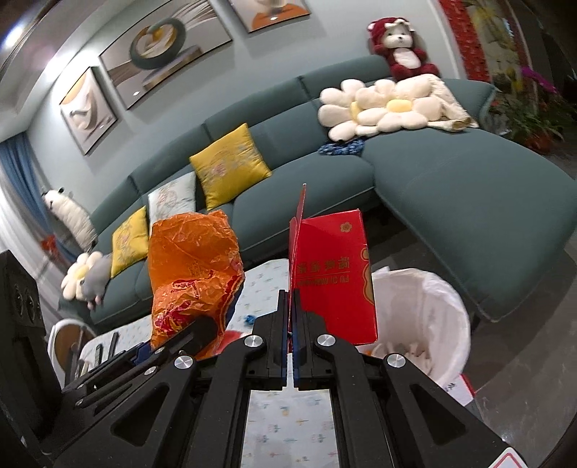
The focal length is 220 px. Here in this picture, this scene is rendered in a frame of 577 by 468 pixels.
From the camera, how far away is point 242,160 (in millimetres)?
1184

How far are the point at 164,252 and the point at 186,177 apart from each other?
134.2cm

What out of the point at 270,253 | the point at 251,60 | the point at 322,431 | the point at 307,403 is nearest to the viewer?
the point at 322,431

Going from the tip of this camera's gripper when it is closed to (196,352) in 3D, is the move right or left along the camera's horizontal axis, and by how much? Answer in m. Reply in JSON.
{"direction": "left", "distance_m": 0.058}

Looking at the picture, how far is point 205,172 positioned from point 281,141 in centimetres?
50.3

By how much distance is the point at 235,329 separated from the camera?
479mm

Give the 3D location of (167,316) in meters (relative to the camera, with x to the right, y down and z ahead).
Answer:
(-0.081, 0.049, 0.126)

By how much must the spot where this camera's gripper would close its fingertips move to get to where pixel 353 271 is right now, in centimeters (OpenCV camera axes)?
(3.9, -1.8, 0.9)

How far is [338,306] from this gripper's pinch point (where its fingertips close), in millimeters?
29

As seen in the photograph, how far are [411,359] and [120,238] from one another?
178.5cm

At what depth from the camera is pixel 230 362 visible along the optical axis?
6.7 centimetres

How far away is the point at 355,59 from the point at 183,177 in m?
1.476

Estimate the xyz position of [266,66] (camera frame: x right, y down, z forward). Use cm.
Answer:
(-16.2, -122.4, 119.1)

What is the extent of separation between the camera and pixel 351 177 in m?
0.910

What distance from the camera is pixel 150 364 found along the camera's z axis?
0.257 ft

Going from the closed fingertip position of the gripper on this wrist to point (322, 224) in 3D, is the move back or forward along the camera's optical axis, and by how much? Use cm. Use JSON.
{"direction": "forward", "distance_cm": 2.5}

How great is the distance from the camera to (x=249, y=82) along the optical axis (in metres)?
1.243

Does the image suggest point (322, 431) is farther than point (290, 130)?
No

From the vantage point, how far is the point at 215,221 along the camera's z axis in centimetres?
15.6

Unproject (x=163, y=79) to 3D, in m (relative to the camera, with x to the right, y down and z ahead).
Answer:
(-0.908, -1.173, 1.097)

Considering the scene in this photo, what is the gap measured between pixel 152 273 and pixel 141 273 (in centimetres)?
124.8

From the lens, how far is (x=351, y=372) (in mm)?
62

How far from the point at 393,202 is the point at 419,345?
1.698ft

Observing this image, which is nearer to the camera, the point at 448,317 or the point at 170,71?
the point at 448,317

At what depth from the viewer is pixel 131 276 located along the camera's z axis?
115.6 cm

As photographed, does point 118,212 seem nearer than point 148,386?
No

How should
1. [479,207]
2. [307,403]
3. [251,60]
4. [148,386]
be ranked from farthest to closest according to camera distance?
[251,60] > [479,207] > [307,403] > [148,386]
